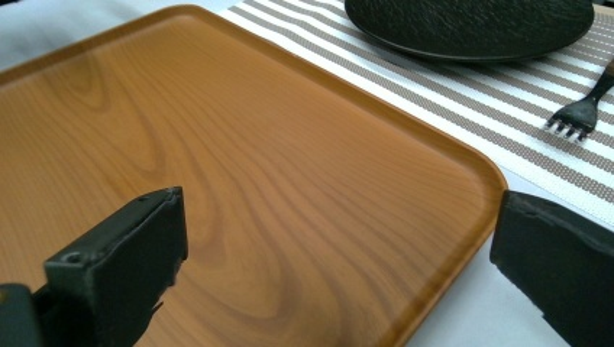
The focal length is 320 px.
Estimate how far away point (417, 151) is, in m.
0.20
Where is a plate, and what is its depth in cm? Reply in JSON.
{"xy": [469, 25], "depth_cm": 28.9}
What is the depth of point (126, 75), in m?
0.28
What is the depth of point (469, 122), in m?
0.22
